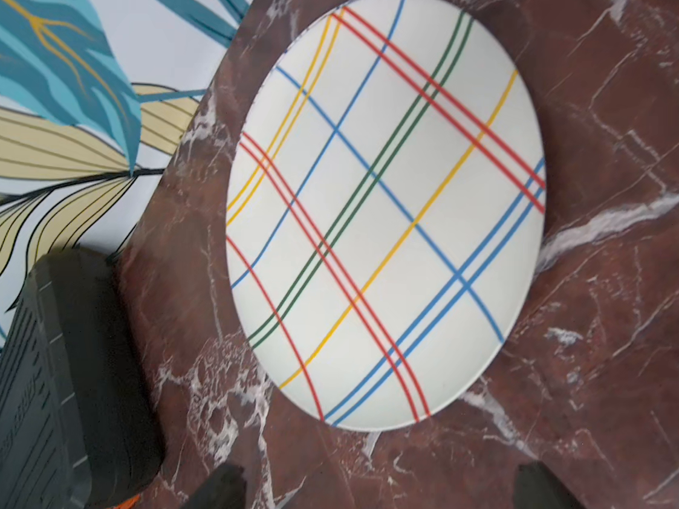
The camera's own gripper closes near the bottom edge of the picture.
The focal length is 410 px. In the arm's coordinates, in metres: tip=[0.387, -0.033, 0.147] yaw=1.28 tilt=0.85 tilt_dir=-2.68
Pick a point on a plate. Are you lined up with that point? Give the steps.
Plate: pixel (386, 209)
Spot straight below the gripper: (547, 388)
Gap right in the image ≈ -0.093 m
Gap up in the image ≈ 0.093 m
Image right, in the arm's axes = (cos(yaw), sin(yaw)) = (cos(1.28), sin(1.28)) = (0.287, 0.958)
Image up, in the arm's axes = (-sin(yaw), cos(yaw)) = (-0.958, 0.287)
Move = gap right × image right + gap up × image up = -0.093 × (0.287, 0.958) + 0.093 × (-0.958, 0.287) = (-0.116, -0.062) m
Target = tip + move = (0.387, -0.033) + (-0.116, -0.062) = (0.271, -0.095) m
Length of the move = √((-0.116)² + (-0.062)²) = 0.132 m
Lined up (within 0.02 m)? 0.132 ≥ 0.02, so no
